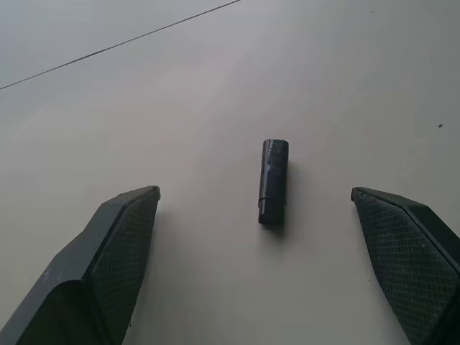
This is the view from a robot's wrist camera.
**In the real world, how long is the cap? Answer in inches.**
1.2 inches.

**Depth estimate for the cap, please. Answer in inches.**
3.8 inches.

